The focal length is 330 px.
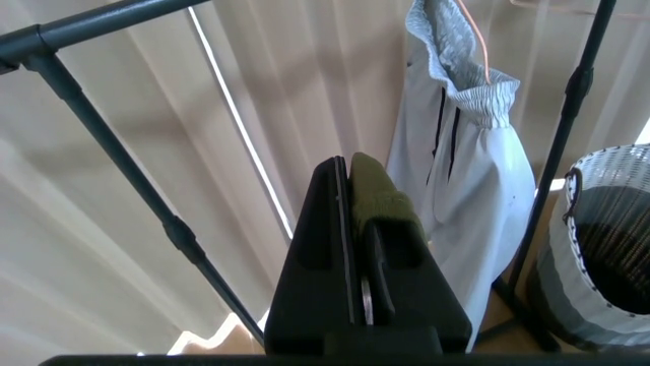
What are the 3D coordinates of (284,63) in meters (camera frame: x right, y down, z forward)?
(-0.073, -0.226, 0.631)

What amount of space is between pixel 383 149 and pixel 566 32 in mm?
526

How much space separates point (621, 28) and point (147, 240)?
4.290 feet

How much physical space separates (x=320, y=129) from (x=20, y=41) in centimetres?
52.5

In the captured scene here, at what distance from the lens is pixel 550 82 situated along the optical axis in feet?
2.994

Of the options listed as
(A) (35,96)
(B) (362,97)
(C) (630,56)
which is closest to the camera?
(A) (35,96)

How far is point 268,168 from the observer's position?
77.5 centimetres

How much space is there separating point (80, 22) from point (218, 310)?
993 mm

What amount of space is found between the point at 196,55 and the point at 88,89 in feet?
0.621

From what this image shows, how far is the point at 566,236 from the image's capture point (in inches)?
30.04

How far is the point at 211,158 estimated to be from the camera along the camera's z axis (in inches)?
27.97

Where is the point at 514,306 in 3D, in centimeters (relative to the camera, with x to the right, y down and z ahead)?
(60.7, 39.3, 105.1)

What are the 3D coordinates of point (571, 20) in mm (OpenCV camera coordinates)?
(594, -388, 795)

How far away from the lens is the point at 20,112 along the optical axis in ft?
1.811

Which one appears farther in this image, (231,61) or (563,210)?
(563,210)

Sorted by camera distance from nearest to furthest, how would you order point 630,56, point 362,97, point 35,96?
point 35,96, point 362,97, point 630,56

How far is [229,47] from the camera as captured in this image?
58.0 cm

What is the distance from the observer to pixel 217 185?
768 millimetres

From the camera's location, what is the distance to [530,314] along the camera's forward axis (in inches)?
40.34

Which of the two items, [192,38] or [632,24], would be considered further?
[632,24]

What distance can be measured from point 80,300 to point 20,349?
266mm

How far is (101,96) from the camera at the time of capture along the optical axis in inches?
22.44

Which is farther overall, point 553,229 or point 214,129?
point 553,229
